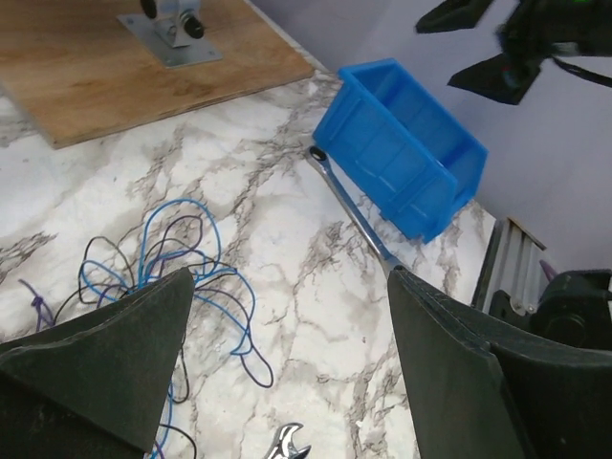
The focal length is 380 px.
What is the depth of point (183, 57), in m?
0.486
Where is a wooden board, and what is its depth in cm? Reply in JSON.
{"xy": [75, 69], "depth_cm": 39.3}
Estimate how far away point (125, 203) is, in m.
0.351
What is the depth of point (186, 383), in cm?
29.1
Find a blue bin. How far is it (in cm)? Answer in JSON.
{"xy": [408, 155], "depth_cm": 46.9}
